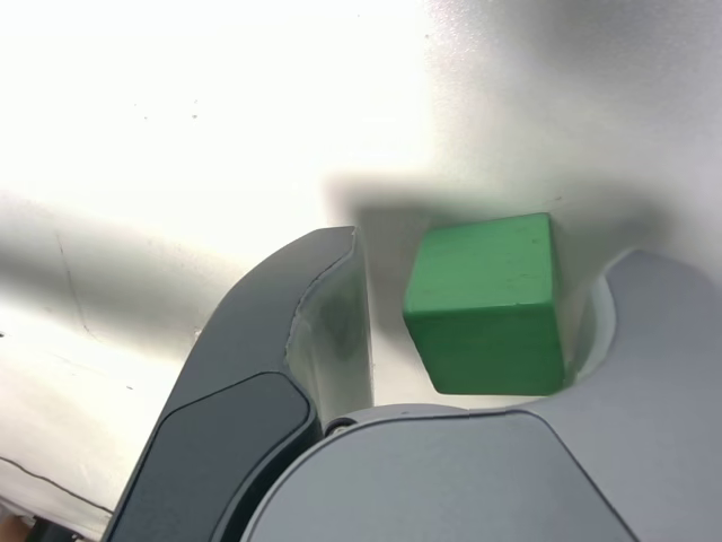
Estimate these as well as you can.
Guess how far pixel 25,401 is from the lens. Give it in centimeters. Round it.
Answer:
Around 41 centimeters
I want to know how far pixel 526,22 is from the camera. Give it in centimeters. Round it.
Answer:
Around 10 centimeters
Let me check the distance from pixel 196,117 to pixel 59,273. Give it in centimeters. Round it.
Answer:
Around 15 centimeters
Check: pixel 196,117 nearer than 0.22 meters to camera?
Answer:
Yes
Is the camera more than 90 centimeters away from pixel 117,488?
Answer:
No
